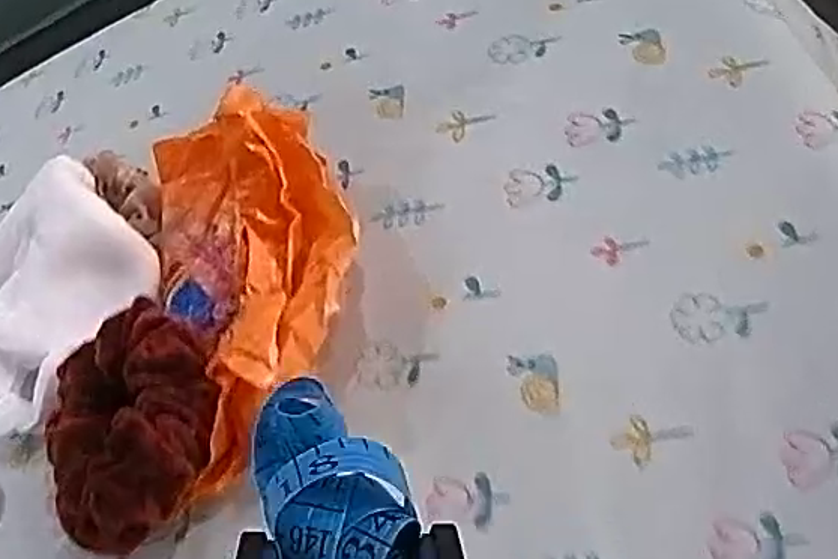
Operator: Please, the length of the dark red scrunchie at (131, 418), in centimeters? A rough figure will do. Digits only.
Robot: 8
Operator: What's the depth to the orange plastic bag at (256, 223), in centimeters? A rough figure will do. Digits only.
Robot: 30
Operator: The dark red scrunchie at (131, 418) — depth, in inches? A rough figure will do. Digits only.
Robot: 11
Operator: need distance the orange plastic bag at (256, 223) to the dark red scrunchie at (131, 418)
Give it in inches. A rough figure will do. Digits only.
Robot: 3
